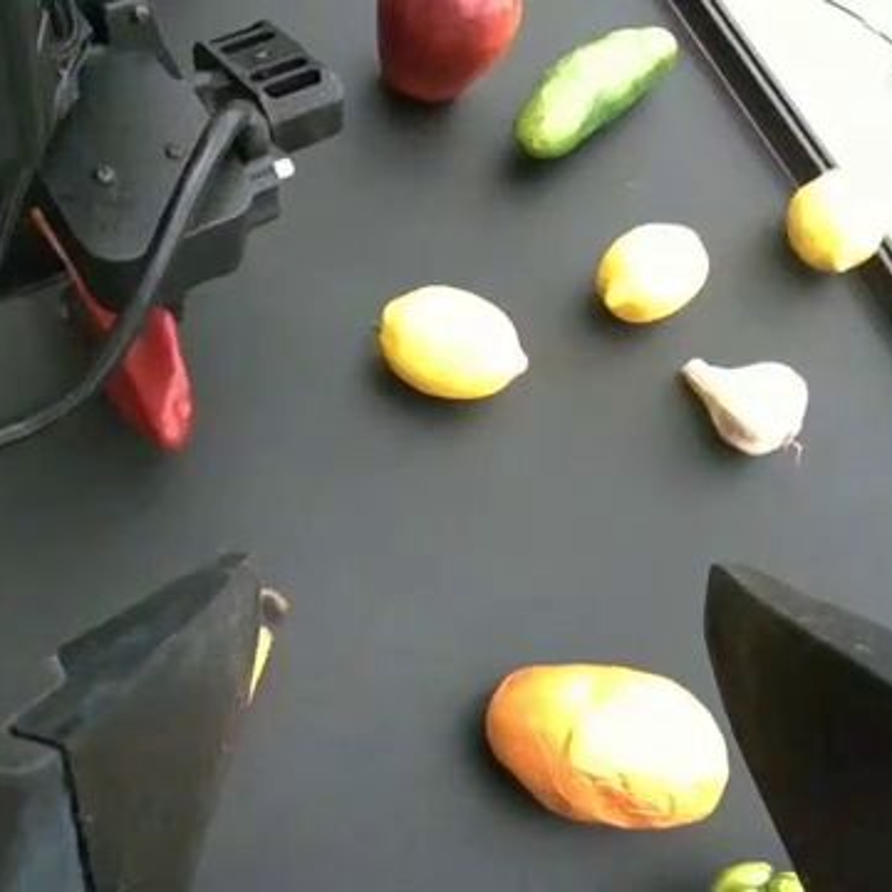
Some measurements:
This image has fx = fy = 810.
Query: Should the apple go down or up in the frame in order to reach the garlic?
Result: down
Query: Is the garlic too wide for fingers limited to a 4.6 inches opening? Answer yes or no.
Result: no
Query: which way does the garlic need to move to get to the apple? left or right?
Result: left
